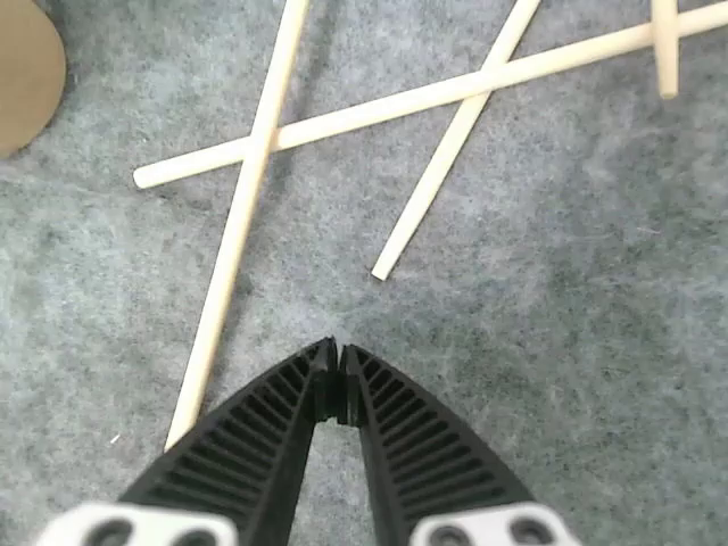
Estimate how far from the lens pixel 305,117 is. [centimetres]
approximately 14.9 cm
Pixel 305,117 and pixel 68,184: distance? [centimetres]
approximately 7.2 cm
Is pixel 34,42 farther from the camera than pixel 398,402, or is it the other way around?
pixel 34,42
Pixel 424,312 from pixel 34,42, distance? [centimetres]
approximately 13.2 cm
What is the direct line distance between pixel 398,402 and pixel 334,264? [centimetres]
approximately 4.8 cm
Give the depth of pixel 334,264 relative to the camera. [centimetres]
approximately 14.2 cm
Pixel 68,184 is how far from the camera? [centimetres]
approximately 15.1 cm
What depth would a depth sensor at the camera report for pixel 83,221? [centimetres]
approximately 14.9 cm
